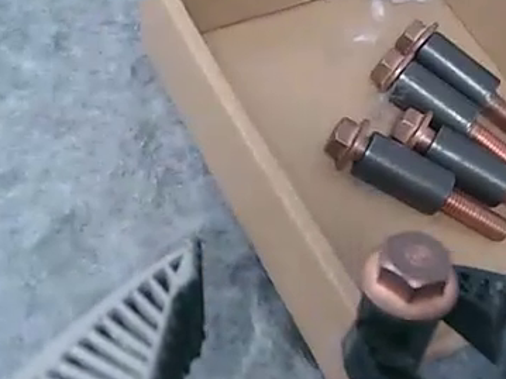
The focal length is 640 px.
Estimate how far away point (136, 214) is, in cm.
20.1
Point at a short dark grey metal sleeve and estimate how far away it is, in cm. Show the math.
Position in the image: (389, 166)
Edges: (364, 152), (446, 198)
Span in pixels = sqrt((446 - 364)^2 + (198 - 152)^2) = 94 px
Physical span ≈ 3.3 cm
Distance from the camera = focal length * physical span / span in pixels = 640 * 3.3 / 94 = 22.5 cm
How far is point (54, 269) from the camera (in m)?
0.19
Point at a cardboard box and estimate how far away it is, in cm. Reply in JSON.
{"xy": [264, 37], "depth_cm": 24.4}
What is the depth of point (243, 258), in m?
0.20
